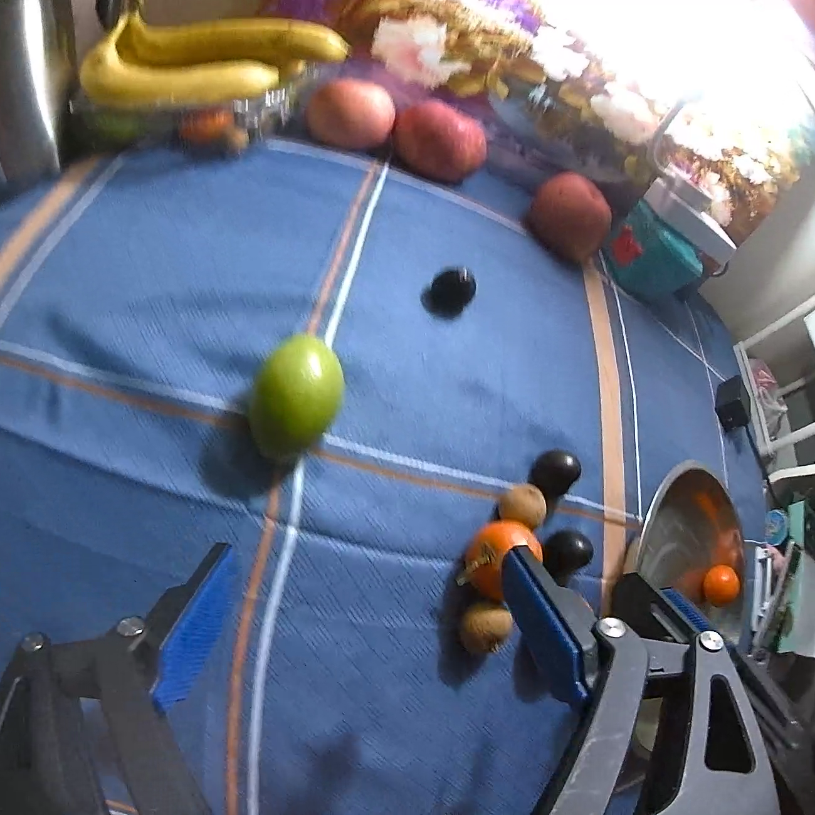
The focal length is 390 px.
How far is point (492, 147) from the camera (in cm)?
27.3
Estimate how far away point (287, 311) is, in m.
0.187
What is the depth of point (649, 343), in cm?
28.9
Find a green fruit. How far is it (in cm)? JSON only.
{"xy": [297, 397], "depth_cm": 14.2}
